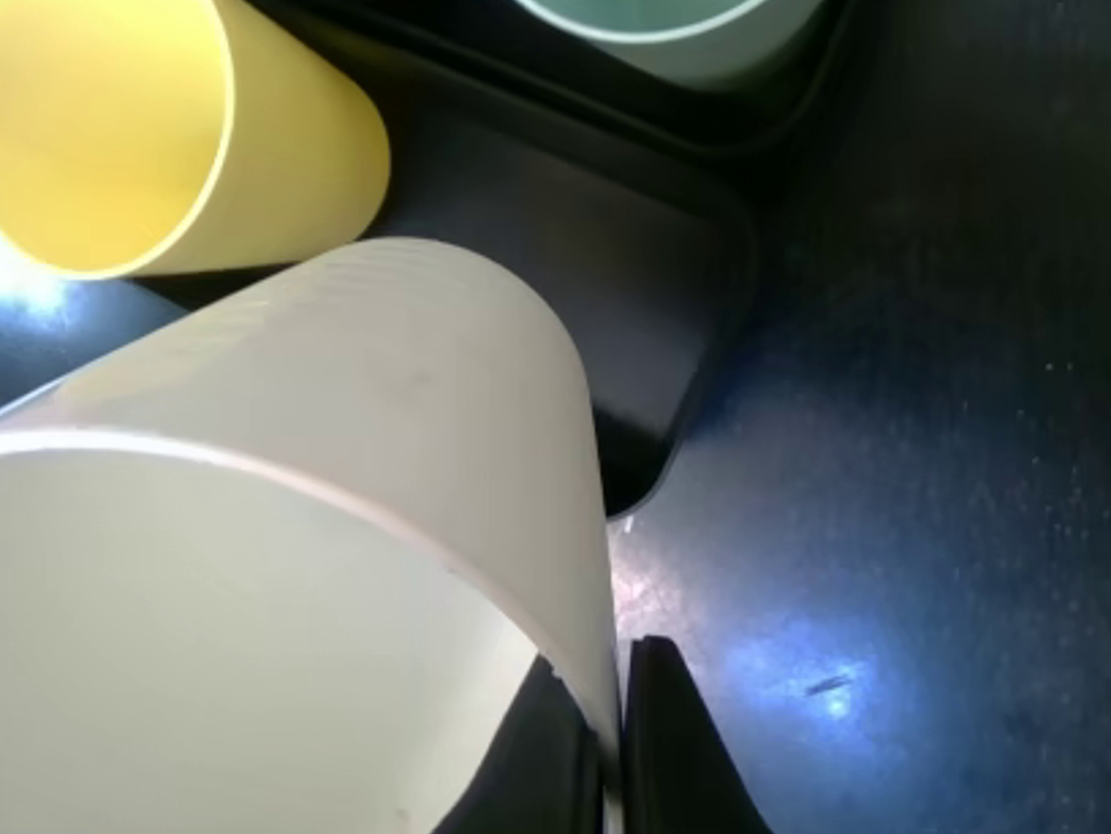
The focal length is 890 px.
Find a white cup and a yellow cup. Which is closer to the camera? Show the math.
White cup: pixel (156, 623), depth ≈ 12.5 cm
Yellow cup: pixel (172, 145), depth ≈ 22.9 cm
Depths: 12.5 < 22.9
Closer to the camera: white cup
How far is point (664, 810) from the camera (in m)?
0.064
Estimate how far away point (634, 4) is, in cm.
22.7
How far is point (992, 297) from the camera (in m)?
0.212
